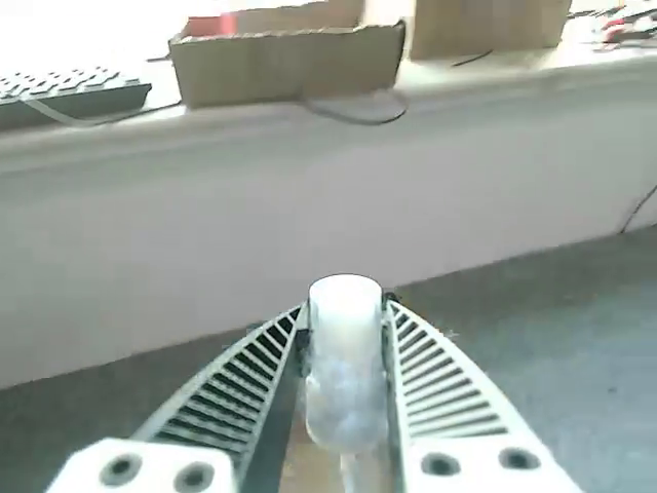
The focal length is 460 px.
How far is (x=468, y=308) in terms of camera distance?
1.872 ft

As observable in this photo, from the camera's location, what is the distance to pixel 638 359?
497mm

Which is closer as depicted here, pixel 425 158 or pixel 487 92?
pixel 487 92

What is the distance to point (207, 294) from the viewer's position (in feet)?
1.70

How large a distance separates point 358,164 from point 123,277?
26.8cm

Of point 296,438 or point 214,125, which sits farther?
point 296,438

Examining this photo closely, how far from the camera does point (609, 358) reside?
50.0 centimetres

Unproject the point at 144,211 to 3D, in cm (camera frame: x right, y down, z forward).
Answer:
(-17.5, -3.4, 44.2)

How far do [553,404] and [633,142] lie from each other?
0.36 meters

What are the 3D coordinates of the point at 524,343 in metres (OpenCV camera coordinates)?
(0.220, 0.109, 0.522)

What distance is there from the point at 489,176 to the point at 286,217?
0.25 metres

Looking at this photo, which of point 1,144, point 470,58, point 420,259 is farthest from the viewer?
point 420,259

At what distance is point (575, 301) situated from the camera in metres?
0.57

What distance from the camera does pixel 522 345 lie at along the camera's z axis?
1.703 ft

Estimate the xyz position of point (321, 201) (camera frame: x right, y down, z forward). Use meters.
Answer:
(-0.007, -0.048, 0.499)

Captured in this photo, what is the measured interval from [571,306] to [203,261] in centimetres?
43.8

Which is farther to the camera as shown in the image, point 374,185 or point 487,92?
point 374,185

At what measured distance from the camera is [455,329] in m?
0.54

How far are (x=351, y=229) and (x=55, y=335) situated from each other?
33.2 cm

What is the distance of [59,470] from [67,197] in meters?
0.24

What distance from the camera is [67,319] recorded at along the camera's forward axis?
1.568 feet

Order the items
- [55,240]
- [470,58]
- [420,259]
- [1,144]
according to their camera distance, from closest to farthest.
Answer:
[1,144]
[55,240]
[470,58]
[420,259]

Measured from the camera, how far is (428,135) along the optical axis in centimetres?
49.1
